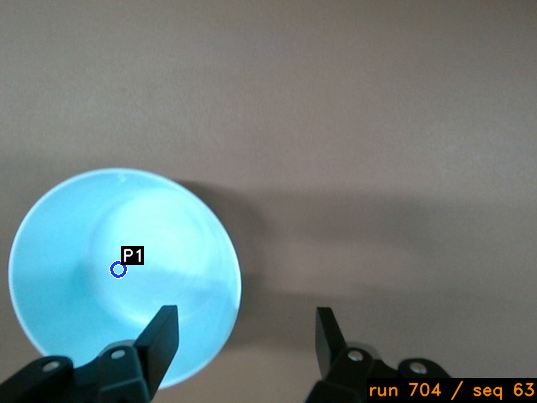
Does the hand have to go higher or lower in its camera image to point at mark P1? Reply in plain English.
In the camera picture, the vertical way to aim at mark P1 is up.
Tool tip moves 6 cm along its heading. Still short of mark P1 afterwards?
No.
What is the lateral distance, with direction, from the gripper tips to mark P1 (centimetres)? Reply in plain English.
The lateral move that lines the hand up with mark P1 is 8.4 cm to the left.
